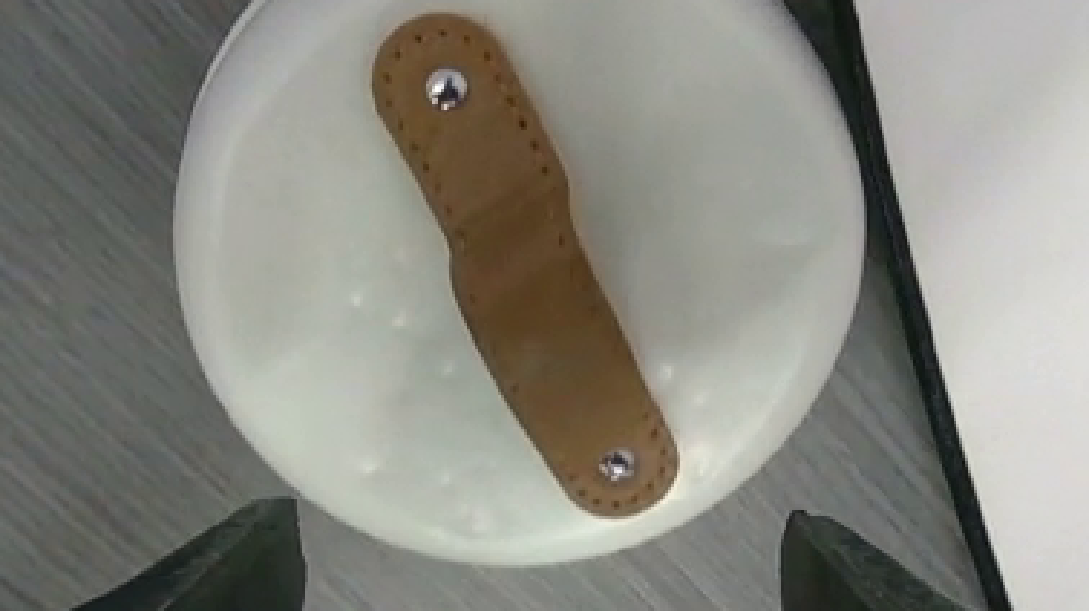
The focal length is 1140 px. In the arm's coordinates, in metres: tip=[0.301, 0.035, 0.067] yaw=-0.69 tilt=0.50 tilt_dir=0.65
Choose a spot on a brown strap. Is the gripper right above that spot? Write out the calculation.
Brown strap: at (453, 105)
Where the gripper would land: (517, 437)
Error right in the picture ≈ -0.009 m
Error up in the picture ≈ 0.051 m
Picture right, in the arm's axes = (cos(yaw), sin(yaw)) = (cos(-0.69), sin(-0.69)) = (0.771, -0.637)
Picture up, in the arm's axes = (-sin(yaw), cos(yaw)) = (0.637, 0.771)
Move = error right · picture right + error up · picture up = -0.009 · (0.771, -0.637) + 0.051 · (0.637, 0.771) = (0.026, 0.045) m
New position = tip + move = (0.301, 0.035) + (0.026, 0.045) = (0.327, 0.080) m
Distance to move = √(0.026² + 0.045²) = 0.052 m
Lined up (within 0.02 m)? 0.052 ≥ 0.02, so no
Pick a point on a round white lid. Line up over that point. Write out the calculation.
Round white lid: at (689, 108)
Where the gripper would land: (517, 437)
Error right in the picture ≈ 0.025 m
Error up in the picture ≈ 0.050 m
Picture right, in the arm's axes = (cos(yaw), sin(yaw)) = (cos(-0.69), sin(-0.69)) = (0.771, -0.637)
Picture up, in the arm's axes = (-sin(yaw), cos(yaw)) = (0.637, 0.771)
Move = error right · picture right + error up · picture up = 0.025 · (0.771, -0.637) + 0.050 · (0.637, 0.771) = (0.051, 0.023) m
New position = tip + move = (0.301, 0.035) + (0.051, 0.023) = (0.352, 0.058) m
Distance to move = √(0.051² + 0.023²) = 0.056 m
Already lined up (within 0.02 m)? 0.056 ≥ 0.02, so no
